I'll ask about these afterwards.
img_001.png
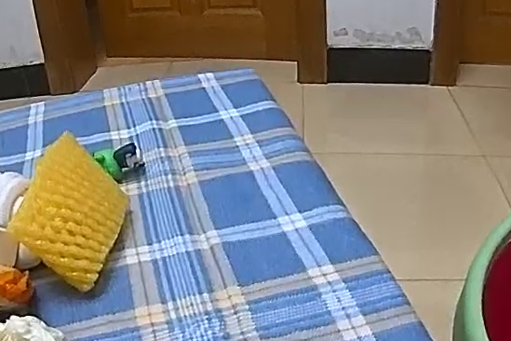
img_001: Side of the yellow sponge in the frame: left.
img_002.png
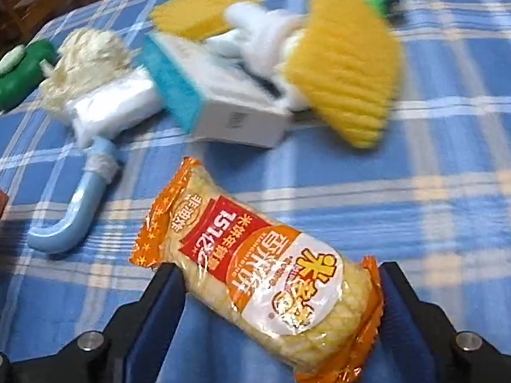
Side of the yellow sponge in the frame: right.
